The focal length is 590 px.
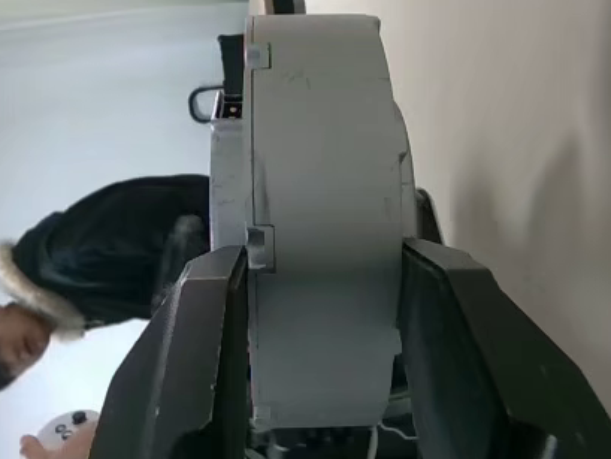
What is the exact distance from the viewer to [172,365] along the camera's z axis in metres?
0.067

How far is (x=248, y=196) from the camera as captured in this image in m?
0.093

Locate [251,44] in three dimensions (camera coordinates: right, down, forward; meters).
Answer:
(-0.010, -0.035, 0.110)

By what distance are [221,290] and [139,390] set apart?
1.8 cm

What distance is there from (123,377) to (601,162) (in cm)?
13.5

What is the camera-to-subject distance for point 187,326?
0.237 feet

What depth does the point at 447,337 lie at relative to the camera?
0.260 ft

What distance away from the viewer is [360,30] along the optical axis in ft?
0.381

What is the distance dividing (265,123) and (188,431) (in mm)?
54

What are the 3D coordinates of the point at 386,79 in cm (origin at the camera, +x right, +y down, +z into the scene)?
(1.4, -2.7, 10.7)

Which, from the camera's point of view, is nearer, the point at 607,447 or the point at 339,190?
the point at 607,447

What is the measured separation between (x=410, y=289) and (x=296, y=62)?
46 millimetres

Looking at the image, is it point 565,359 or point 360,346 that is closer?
point 565,359

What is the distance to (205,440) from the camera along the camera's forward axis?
0.204 feet

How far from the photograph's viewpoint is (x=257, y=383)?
0.107m

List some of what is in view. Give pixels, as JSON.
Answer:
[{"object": "dark jacket", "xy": [93, 265]}]

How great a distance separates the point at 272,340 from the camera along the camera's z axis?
100 mm

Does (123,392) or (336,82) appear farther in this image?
(336,82)
